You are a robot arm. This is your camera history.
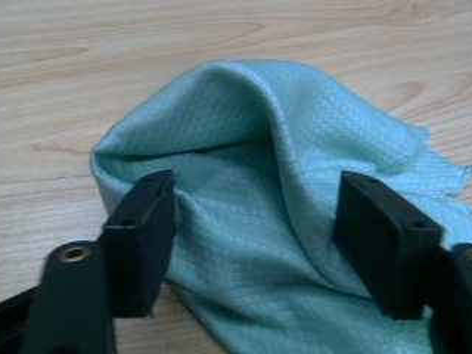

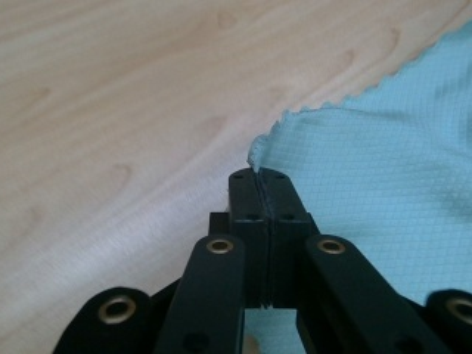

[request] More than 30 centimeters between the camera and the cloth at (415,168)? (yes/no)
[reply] no
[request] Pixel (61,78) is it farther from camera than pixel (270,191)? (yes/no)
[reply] yes
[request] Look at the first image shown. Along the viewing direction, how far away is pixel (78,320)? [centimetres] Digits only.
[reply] 4.8
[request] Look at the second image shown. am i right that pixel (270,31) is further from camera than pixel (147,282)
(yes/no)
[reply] yes
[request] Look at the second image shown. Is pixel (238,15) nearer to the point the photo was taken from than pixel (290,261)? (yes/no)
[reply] no
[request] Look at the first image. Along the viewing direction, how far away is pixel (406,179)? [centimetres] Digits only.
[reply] 12.4
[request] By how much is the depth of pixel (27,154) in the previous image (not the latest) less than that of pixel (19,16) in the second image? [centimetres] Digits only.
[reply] 5.3
